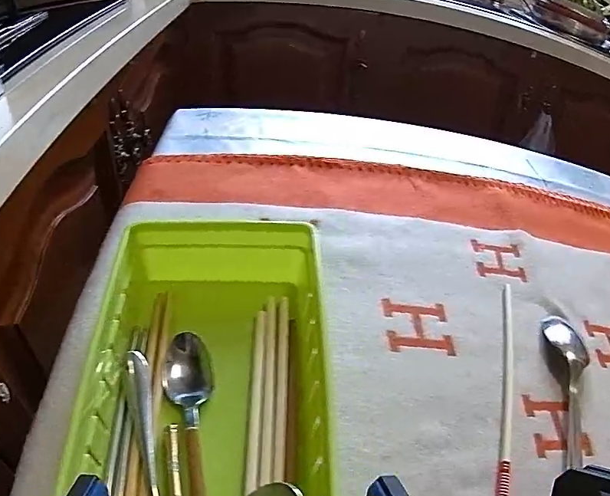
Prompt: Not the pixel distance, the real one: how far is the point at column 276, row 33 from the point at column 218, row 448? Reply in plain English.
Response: 82.8 centimeters or so.

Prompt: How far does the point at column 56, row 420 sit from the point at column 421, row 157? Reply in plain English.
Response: About 42.1 centimeters, straight-line.

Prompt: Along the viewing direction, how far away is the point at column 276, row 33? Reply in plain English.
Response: Approximately 85.9 centimeters.

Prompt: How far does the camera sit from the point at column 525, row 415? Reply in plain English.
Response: About 25.8 centimeters from the camera.

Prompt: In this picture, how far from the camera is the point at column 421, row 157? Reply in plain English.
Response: Close to 49.0 centimeters.

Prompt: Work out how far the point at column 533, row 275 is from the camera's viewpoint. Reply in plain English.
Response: It's roughly 36.1 centimeters from the lens.

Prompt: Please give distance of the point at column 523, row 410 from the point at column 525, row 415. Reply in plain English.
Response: Looks like 0.4 centimeters.

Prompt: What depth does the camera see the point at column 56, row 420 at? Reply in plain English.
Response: About 22.0 centimeters.

